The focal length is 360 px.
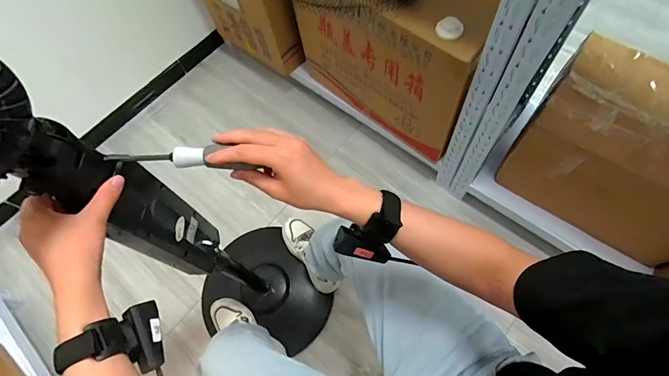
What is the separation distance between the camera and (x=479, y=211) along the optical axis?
1.224m

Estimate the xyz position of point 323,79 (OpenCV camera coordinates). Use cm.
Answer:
(-4.0, -41.6, 136.7)

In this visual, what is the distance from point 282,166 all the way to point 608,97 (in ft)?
2.977

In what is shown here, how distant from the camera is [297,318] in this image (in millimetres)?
1158

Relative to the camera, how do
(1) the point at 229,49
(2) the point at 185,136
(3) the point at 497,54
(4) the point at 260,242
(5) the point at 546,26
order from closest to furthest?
1. (5) the point at 546,26
2. (3) the point at 497,54
3. (4) the point at 260,242
4. (2) the point at 185,136
5. (1) the point at 229,49

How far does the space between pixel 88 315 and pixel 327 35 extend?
1.017 meters

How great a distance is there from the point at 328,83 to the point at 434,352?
1073mm

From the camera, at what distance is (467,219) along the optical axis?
127.4cm

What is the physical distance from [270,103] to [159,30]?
60.1cm

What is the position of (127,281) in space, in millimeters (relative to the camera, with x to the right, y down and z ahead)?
(-706, 320, 1256)

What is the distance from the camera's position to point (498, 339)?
1.829ft

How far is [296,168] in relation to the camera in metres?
0.392

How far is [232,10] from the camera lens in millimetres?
1356

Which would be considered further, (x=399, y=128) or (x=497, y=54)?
(x=399, y=128)

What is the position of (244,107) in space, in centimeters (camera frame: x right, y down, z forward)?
(-40.4, -36.1, 161.8)

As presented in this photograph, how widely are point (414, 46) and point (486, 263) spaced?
659mm

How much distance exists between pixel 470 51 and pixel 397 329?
1.907 feet

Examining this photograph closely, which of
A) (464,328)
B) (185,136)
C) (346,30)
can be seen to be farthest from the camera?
(185,136)

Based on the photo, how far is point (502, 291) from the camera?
39.9 centimetres

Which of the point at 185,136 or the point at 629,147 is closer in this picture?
the point at 629,147

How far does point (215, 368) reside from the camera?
1.906 feet

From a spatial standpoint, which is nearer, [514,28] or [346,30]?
[514,28]

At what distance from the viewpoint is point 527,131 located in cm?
95.3
